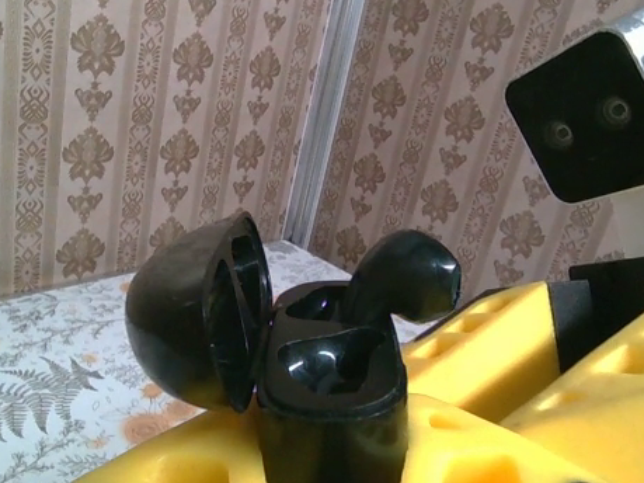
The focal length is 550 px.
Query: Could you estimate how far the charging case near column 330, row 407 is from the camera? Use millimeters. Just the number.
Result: 66
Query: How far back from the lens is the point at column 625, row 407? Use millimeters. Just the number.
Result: 79
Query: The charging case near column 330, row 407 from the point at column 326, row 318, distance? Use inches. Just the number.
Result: 1.3
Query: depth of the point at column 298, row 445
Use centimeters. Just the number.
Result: 6.8
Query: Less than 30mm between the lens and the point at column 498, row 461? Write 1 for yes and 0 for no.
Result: 0
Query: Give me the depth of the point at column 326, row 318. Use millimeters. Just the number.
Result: 99
